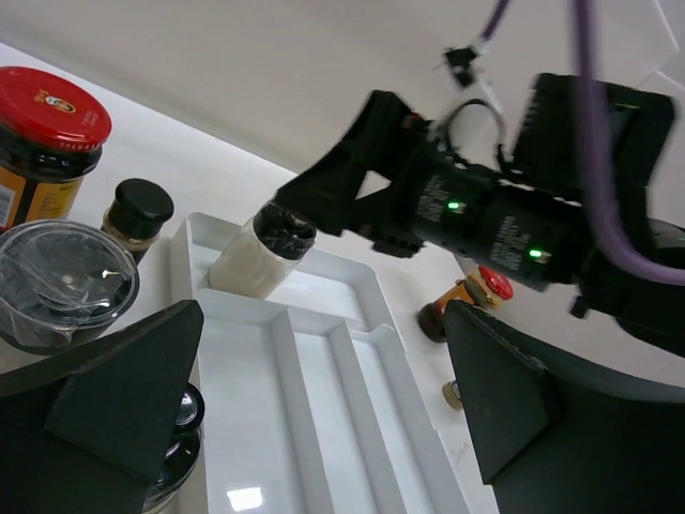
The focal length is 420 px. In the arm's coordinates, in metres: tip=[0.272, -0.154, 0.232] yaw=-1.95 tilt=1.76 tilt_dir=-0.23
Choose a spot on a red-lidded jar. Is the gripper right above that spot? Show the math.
Red-lidded jar: pixel (56, 127)
Where the gripper would land: (205, 420)
Offset right in the picture ≈ -0.138 m
Offset up in the picture ≈ 0.130 m
Picture right, in the arm's axes = (cos(yaw), sin(yaw)) = (cos(-1.95), sin(-1.95)) = (-0.370, -0.929)
Picture up, in the arm's axes = (-sin(yaw), cos(yaw)) = (0.929, -0.370)
Move = offset right · picture right + offset up · picture up = -0.138 · (-0.370, -0.929) + 0.130 · (0.929, -0.370) = (0.172, 0.080) m
Goal = tip + move = (0.272, -0.154) + (0.172, 0.080) = (0.444, -0.074) m
Distance to move = √(0.172² + 0.080²) = 0.190 m
Lined up (within 0.02 m)? 0.190 ≥ 0.02, so no
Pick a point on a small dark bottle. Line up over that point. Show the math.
Small dark bottle: pixel (141, 208)
Where the gripper would land: (205, 420)
Offset right in the picture ≈ -0.077 m
Offset up in the picture ≈ 0.141 m
Picture right, in the arm's axes = (cos(yaw), sin(yaw)) = (cos(-1.95), sin(-1.95)) = (-0.370, -0.929)
Picture up, in the arm's axes = (-sin(yaw), cos(yaw)) = (0.929, -0.370)
Move = offset right · picture right + offset up · picture up = -0.077 · (-0.370, -0.929) + 0.141 · (0.929, -0.370) = (0.159, 0.019) m
Goal = tip + move = (0.272, -0.154) + (0.159, 0.019) = (0.431, -0.135) m
Distance to move = √(0.159² + 0.019²) = 0.160 m
Lined up already (within 0.02 m)? 0.160 ≥ 0.02, so no
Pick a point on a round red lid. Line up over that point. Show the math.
Round red lid: pixel (44, 107)
Where the gripper would land: (205, 420)
Offset right in the picture ≈ -0.150 m
Offset up in the picture ≈ 0.141 m
Picture right, in the arm's axes = (cos(yaw), sin(yaw)) = (cos(-1.95), sin(-1.95)) = (-0.370, -0.929)
Picture up, in the arm's axes = (-sin(yaw), cos(yaw)) = (0.929, -0.370)
Move = offset right · picture right + offset up · picture up = -0.150 · (-0.370, -0.929) + 0.141 · (0.929, -0.370) = (0.186, 0.087) m
Goal = tip + move = (0.272, -0.154) + (0.186, 0.087) = (0.458, -0.067) m
Distance to move = √(0.186² + 0.087²) = 0.205 m
Lined up already (within 0.02 m)? 0.205 ≥ 0.02, so no
